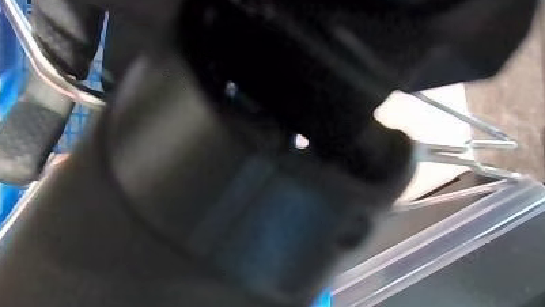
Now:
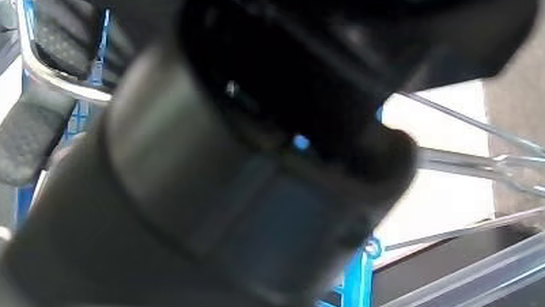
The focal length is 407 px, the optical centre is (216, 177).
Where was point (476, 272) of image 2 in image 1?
[458, 221]
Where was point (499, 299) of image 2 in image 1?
[482, 247]
